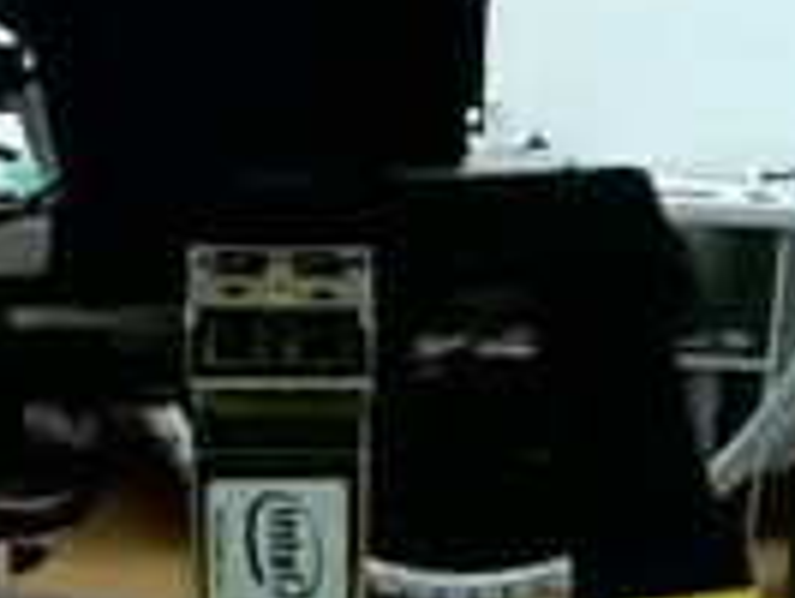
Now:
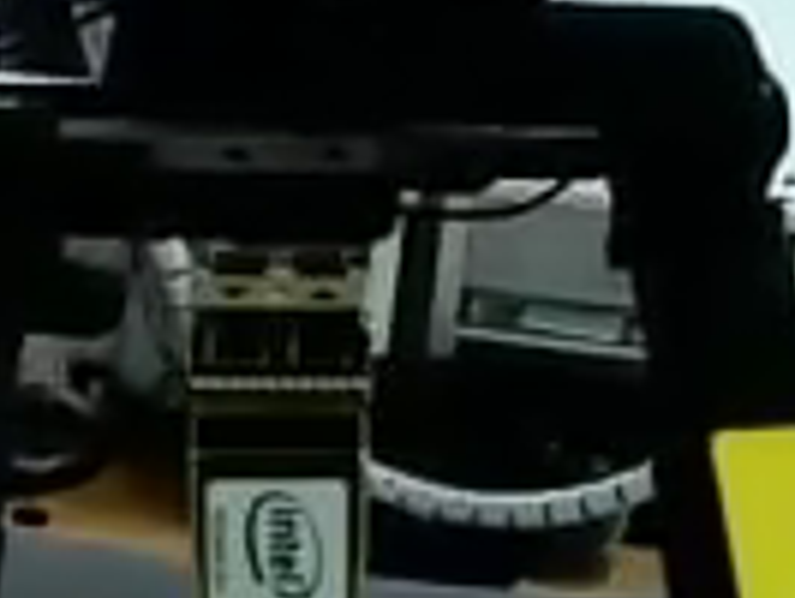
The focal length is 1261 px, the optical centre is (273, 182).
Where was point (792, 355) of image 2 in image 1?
[700, 512]
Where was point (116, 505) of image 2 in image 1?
[115, 537]
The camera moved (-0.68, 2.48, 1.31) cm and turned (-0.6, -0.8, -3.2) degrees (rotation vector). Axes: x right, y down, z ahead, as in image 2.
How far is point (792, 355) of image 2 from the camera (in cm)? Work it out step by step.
In image 1: (700, 512)
Lens distortion: too large to triangulate
Depth by eye ≈ 14.7 cm
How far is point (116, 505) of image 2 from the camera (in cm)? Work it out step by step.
In image 1: (115, 537)
Lens distortion: too large to triangulate
Depth by eye ≈ 248.2 cm
